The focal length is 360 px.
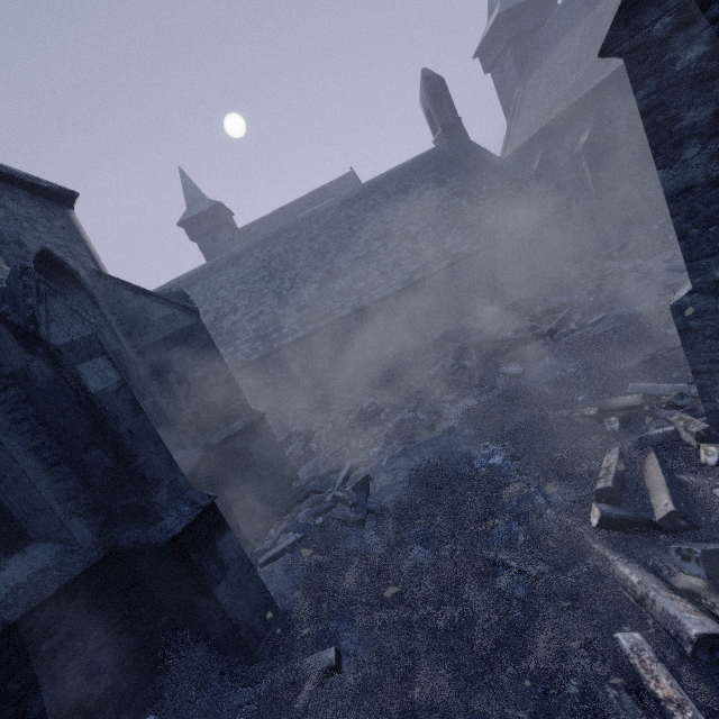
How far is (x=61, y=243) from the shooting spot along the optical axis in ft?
19.4

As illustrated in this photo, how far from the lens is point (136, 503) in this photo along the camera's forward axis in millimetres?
4199

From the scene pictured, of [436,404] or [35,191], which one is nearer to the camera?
[35,191]

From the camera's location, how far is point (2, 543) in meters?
4.27

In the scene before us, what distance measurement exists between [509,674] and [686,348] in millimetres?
3692

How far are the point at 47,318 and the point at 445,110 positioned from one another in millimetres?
23833

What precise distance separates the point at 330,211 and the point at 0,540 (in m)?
20.6

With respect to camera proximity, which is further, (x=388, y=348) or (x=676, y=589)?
(x=388, y=348)

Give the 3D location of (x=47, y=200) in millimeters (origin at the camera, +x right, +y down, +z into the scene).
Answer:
(-5305, -2705, 6117)

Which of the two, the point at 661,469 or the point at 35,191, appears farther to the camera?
the point at 35,191

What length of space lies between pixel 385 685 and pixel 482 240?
16522mm

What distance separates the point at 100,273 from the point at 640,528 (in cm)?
877

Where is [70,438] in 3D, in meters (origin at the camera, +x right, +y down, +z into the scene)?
(-3.35, 0.92, 4.17)

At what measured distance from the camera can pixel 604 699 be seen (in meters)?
2.73

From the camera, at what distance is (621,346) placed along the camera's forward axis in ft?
25.7

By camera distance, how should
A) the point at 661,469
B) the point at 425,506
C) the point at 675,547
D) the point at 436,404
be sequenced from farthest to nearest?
1. the point at 436,404
2. the point at 425,506
3. the point at 661,469
4. the point at 675,547

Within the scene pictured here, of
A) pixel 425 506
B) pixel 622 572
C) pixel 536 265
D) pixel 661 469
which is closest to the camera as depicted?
pixel 622 572

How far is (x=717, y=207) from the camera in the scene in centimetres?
323

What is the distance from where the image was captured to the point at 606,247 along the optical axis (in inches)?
654

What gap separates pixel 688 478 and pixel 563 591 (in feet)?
6.50

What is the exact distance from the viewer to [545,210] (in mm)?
16188

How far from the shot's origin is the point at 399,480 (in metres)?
7.23

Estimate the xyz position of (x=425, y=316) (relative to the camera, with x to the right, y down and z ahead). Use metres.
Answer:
(3.12, -2.05, 17.08)
